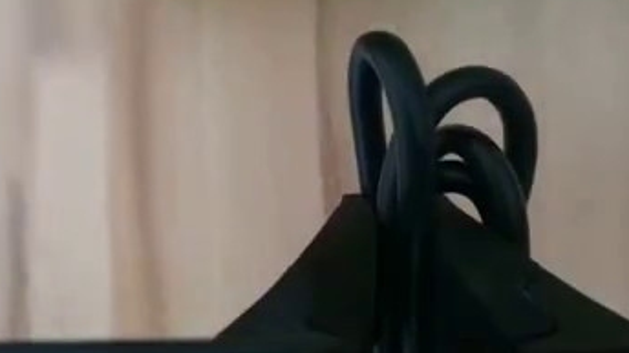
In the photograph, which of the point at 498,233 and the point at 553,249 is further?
the point at 553,249

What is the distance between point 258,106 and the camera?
217mm

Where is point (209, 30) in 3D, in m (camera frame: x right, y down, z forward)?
(-0.040, -0.056, 0.223)

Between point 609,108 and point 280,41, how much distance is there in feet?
0.370

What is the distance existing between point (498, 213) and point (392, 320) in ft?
0.080

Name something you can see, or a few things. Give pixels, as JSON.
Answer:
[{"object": "coiled black cable", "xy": [437, 158]}]

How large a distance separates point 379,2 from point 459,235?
13.0 cm

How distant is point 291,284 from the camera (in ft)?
0.238

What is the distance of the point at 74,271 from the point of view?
0.251 metres

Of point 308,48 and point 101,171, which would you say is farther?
point 101,171

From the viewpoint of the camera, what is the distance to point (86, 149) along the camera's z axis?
0.809 ft

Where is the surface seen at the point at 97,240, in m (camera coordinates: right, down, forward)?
(-0.087, 0.025, 0.246)

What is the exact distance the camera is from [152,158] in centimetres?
23.5

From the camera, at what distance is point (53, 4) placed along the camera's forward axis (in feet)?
0.826

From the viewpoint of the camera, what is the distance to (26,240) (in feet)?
0.851

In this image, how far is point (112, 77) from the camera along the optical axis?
0.241 m

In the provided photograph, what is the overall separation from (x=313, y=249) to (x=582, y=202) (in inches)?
4.88

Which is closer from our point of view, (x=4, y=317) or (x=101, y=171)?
(x=101, y=171)
